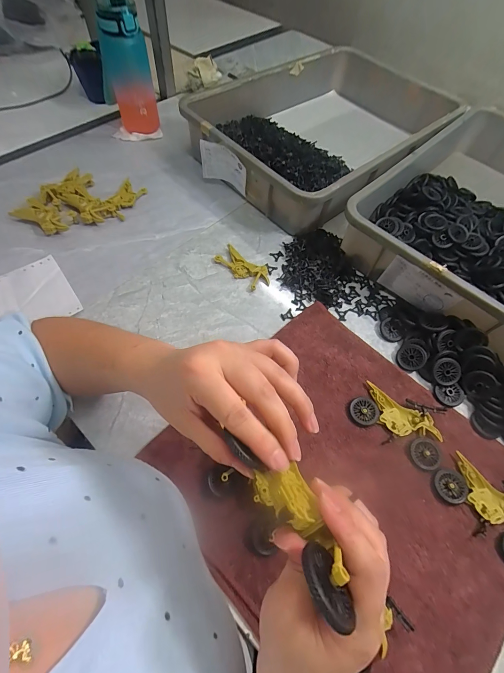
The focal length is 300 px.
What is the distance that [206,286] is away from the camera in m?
0.493

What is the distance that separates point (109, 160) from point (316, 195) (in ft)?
1.628

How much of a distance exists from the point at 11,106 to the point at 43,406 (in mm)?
868

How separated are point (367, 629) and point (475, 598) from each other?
26.3cm

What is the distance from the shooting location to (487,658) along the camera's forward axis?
0.957ft

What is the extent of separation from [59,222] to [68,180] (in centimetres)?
11.8

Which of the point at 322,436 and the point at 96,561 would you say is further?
the point at 322,436

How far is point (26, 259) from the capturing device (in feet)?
1.647

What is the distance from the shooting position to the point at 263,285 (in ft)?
1.635

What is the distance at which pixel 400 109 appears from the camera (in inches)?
28.96

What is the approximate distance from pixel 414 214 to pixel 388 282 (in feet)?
0.550

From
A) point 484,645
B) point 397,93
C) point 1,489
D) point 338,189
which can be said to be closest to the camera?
point 1,489

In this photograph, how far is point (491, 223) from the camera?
0.559 m

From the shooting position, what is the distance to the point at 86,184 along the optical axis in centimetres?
60.0

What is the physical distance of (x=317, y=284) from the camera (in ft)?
1.634

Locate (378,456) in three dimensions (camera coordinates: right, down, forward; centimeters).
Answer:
(15.7, 14.9, 37.7)

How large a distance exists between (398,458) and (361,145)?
0.694 metres

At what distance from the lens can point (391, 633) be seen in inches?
11.62

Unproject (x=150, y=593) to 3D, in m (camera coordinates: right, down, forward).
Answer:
(-0.071, 0.179, 0.212)

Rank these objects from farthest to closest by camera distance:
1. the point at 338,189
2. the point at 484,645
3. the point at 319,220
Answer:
the point at 319,220, the point at 338,189, the point at 484,645

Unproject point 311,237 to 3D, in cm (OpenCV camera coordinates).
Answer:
(11.4, -18.9, 58.1)

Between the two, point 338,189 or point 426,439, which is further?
point 338,189

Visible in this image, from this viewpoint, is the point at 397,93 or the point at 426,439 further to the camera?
the point at 397,93
